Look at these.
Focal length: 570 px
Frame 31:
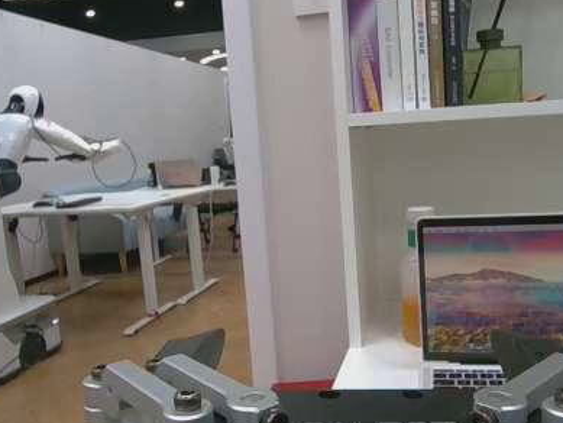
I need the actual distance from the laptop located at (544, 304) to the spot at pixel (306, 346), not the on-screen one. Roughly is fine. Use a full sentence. As the crow flies, the laptop located at (544, 304) to the spot at pixel (306, 346) is 56 cm.
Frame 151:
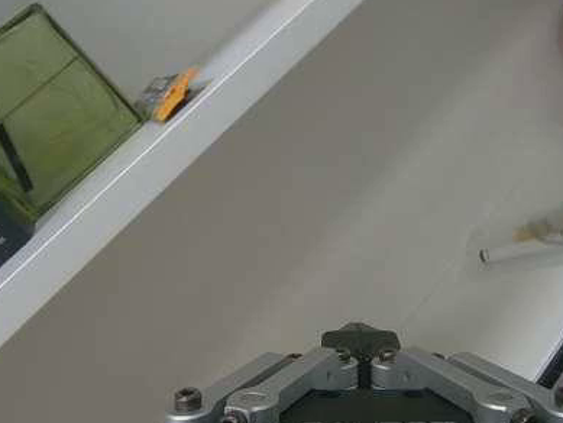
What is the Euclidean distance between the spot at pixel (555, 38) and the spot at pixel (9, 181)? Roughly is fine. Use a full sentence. The segment joining the spot at pixel (555, 38) and the spot at pixel (9, 181) has a length of 63 cm.
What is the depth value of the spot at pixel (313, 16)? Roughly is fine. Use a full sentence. From the viewpoint of this photo, the spot at pixel (313, 16) is 28 cm away.
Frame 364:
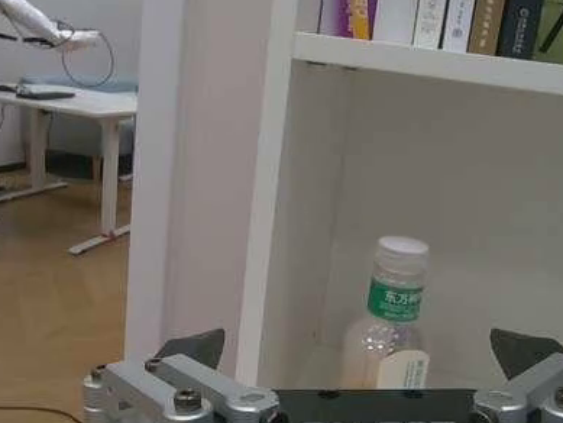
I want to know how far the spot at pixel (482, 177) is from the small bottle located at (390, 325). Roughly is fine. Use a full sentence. A string stretched from the spot at pixel (482, 177) to the small bottle located at (390, 325) would measure 25 cm.
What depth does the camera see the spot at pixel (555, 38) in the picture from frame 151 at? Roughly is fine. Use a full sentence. The z-distance from the camera to the spot at pixel (555, 38) in the picture from frame 151 is 67 cm.
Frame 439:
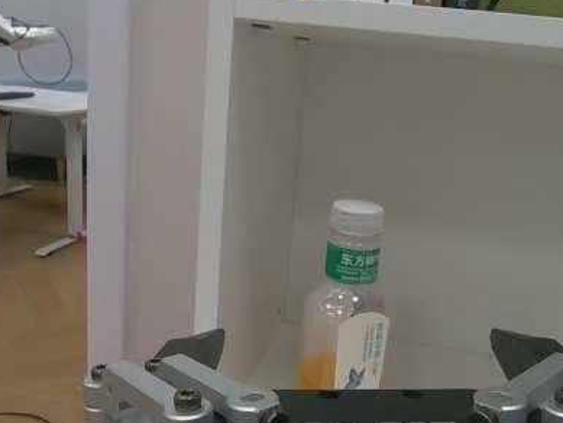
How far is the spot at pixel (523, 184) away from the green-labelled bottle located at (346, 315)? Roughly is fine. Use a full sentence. From the spot at pixel (523, 184) to the green-labelled bottle located at (346, 315) it is 29 cm.
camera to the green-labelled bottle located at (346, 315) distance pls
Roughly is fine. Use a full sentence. The green-labelled bottle located at (346, 315) is at a depth of 42 cm.
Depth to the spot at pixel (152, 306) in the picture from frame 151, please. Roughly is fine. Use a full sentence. The spot at pixel (152, 306) in the picture from frame 151 is at a depth of 50 cm.
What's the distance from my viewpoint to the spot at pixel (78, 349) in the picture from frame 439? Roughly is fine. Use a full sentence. The spot at pixel (78, 349) in the picture from frame 439 lies at roughly 202 cm from the camera.
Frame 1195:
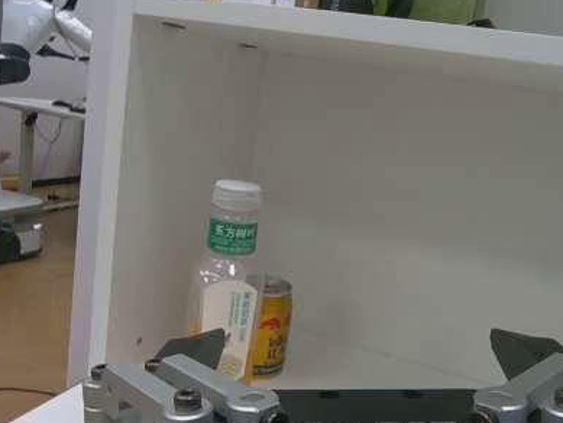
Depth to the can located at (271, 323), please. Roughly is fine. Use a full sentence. The camera sees the can located at (271, 323) at a depth of 57 cm.
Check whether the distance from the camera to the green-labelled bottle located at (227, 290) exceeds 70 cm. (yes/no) no
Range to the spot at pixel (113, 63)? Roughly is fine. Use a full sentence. From the viewpoint of this photo, the spot at pixel (113, 63) is 48 cm away.
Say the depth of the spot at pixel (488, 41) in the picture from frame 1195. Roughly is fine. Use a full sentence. The distance from the camera to the spot at pixel (488, 41) in the picture from frame 1195 is 36 cm.
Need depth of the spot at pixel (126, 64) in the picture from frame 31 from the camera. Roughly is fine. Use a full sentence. Along the camera's viewing axis, the spot at pixel (126, 64) in the picture from frame 31 is 590 cm out.
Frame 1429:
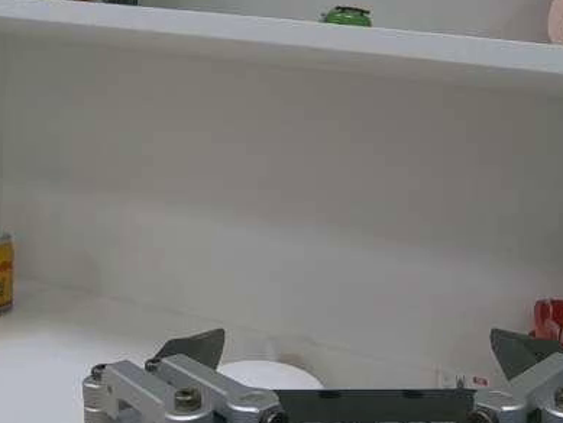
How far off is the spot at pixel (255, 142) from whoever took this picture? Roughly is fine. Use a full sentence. From where the picture was taken, the spot at pixel (255, 142) is about 69 cm away.
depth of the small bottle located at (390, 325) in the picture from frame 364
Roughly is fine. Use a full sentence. The distance between the lens and the small bottle located at (390, 325) in the picture from frame 364 is 43 cm.
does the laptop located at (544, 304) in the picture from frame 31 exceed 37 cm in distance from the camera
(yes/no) yes
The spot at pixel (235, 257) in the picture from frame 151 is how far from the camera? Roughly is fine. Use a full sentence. The distance between the lens and the spot at pixel (235, 257) in the picture from frame 151 is 53 cm.
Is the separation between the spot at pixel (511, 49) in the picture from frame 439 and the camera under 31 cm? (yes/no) no
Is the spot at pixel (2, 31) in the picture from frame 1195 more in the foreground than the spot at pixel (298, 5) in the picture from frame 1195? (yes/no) no
